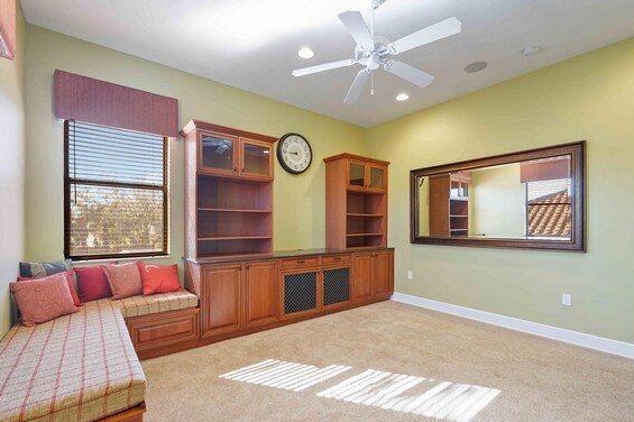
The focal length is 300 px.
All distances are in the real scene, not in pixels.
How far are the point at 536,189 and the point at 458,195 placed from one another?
97 cm

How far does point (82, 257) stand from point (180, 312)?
1098 millimetres

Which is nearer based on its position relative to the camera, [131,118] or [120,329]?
[120,329]

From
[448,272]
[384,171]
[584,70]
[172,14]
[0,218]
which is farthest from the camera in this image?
[384,171]

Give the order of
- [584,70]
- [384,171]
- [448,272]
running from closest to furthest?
1. [584,70]
2. [448,272]
3. [384,171]

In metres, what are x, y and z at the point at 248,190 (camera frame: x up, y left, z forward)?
(0.27, 0.91, 4.12)

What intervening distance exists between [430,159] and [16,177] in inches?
183

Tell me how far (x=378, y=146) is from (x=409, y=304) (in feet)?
8.94

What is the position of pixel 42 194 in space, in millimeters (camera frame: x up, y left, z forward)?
(143, 2521, 2849)

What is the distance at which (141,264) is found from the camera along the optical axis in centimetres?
316

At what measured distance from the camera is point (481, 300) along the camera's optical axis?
389 centimetres

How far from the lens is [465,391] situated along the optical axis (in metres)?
2.21

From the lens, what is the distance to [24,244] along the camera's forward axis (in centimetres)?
268

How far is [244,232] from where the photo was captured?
4.08 meters

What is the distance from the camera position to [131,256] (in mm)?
3259

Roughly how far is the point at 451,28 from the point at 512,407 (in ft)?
8.35

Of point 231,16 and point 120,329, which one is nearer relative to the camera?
point 120,329

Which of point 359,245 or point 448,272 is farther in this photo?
point 359,245

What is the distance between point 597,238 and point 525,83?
6.29 ft

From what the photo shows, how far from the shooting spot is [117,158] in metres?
3.25

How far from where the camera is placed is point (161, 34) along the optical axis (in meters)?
2.97

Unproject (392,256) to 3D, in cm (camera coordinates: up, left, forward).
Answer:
(-76, -125, 499)

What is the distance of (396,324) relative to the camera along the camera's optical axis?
3.69 m
